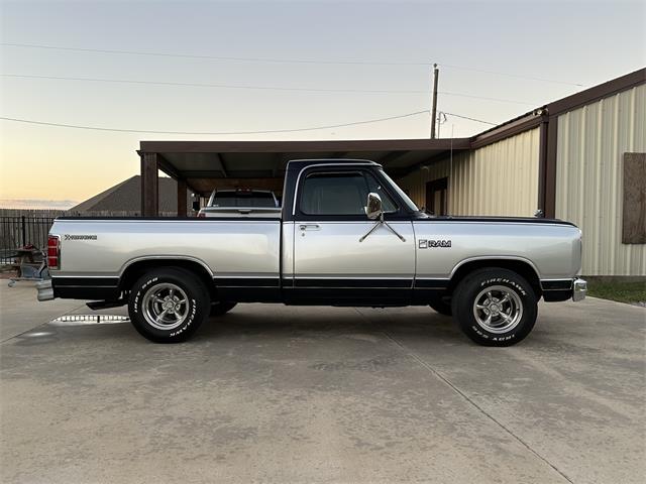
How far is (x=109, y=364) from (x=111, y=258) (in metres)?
1.24

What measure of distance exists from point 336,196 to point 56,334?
4061 mm

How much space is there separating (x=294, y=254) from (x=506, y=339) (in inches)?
102

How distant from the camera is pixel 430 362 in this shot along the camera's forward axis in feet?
16.6

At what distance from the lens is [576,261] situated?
556 centimetres

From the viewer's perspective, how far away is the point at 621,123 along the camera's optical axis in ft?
34.2

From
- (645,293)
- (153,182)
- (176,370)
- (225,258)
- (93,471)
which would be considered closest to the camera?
(93,471)

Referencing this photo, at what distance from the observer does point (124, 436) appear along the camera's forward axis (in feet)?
10.9

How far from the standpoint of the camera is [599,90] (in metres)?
10.4

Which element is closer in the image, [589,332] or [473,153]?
[589,332]

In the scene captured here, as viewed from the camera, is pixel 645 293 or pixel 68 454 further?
pixel 645 293

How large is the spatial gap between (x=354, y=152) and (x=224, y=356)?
31.4ft

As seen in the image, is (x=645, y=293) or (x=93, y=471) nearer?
(x=93, y=471)

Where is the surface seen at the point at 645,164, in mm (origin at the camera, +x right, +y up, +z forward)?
(6808, 1630, 10445)

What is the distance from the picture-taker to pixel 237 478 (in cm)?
279

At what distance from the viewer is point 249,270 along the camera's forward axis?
5.66 metres

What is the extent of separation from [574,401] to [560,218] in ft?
24.6

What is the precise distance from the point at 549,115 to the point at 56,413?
1052 centimetres

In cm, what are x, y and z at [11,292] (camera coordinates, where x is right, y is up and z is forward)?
(-653, -107, 1038)

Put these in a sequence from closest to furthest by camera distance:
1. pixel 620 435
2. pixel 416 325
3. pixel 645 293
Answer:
1. pixel 620 435
2. pixel 416 325
3. pixel 645 293

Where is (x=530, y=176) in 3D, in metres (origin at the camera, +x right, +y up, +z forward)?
(4.71, 1.48, 11.23)

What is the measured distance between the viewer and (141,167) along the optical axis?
43.5 ft

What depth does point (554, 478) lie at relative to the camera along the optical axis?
2.79 meters
